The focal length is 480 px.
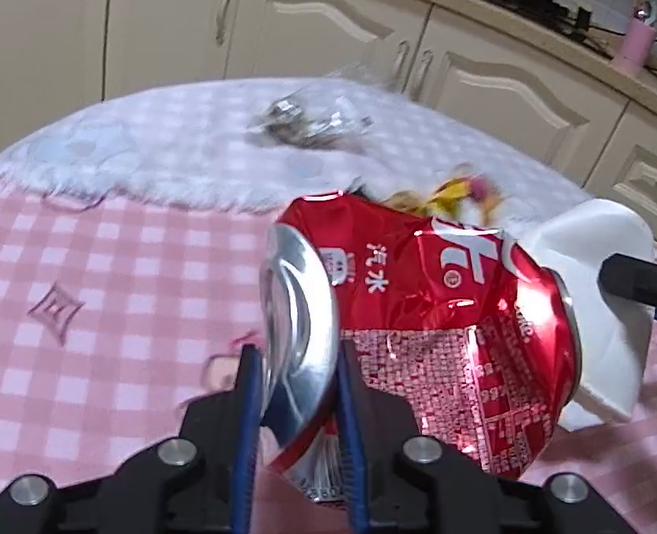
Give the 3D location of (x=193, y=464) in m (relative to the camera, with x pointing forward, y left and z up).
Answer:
(0.075, 0.022, -0.034)

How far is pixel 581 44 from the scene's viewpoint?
2.548 feet

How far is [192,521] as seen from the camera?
0.066m

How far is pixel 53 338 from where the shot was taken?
0.595ft

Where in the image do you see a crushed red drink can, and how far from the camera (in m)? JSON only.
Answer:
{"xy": [448, 309], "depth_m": 0.134}

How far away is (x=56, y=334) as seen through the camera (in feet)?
0.601

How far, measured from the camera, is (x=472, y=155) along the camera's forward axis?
414 mm

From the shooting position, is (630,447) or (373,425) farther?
(630,447)

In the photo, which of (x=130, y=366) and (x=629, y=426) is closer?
(x=130, y=366)

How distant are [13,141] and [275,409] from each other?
1216 millimetres

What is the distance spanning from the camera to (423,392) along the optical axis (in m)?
0.125

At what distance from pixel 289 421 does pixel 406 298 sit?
0.051 meters

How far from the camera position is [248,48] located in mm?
979

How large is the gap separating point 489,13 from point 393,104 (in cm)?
47.9

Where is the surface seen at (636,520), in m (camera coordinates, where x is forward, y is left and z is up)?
(0.182, -0.156, -0.128)

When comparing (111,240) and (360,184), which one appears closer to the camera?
(111,240)

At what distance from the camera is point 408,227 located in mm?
146

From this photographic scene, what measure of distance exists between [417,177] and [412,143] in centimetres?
5.5
